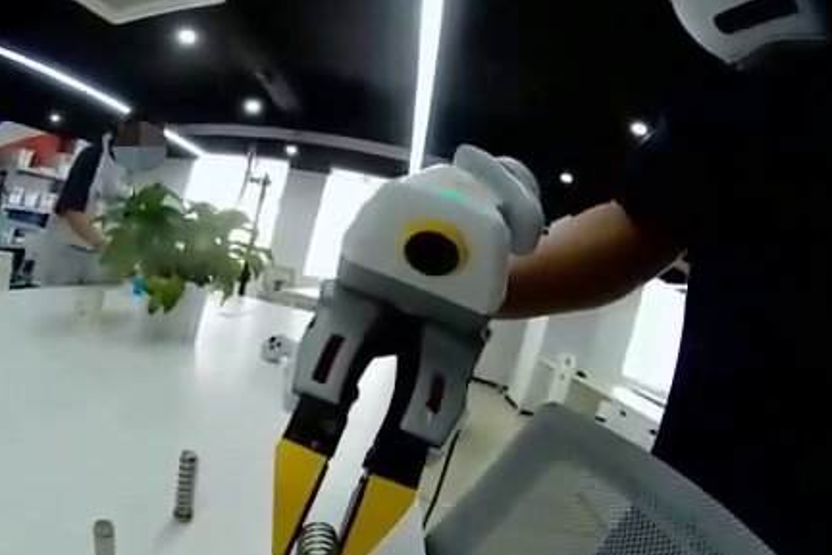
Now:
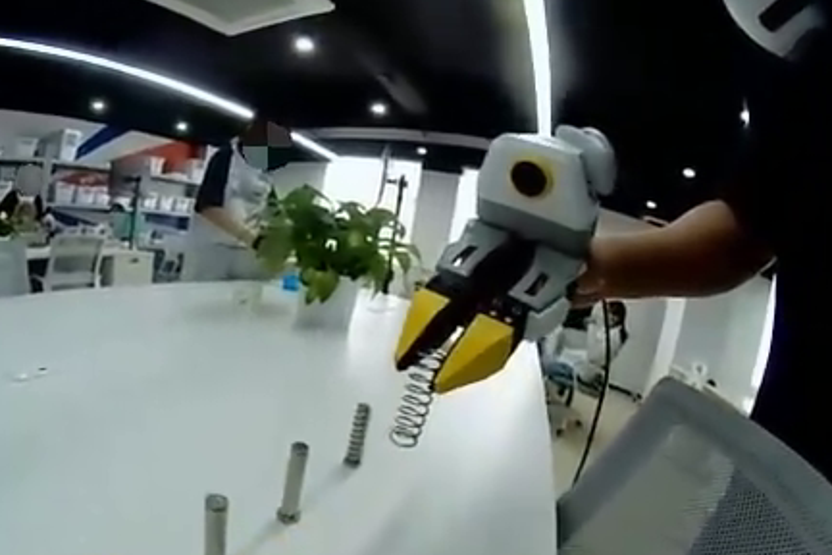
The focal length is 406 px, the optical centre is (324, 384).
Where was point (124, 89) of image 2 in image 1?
[5, 76]
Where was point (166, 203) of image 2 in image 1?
[31, 199]
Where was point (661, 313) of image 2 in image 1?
hidden
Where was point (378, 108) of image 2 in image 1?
[252, 106]
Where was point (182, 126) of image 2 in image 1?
[55, 118]
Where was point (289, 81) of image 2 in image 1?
[168, 74]
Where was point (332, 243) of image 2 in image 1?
[179, 246]
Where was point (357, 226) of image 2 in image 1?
[206, 228]
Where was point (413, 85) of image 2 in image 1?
[290, 84]
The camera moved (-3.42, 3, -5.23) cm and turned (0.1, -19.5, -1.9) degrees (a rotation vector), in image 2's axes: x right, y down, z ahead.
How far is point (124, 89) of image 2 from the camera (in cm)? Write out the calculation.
Same point in image 1: (5, 76)
Lens distortion: too large to triangulate
Depth by eye ≈ 361.1 cm
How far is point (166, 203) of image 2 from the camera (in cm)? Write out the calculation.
Same point in image 1: (31, 199)
Lens distortion: too large to triangulate
Depth by eye ≈ 458.3 cm
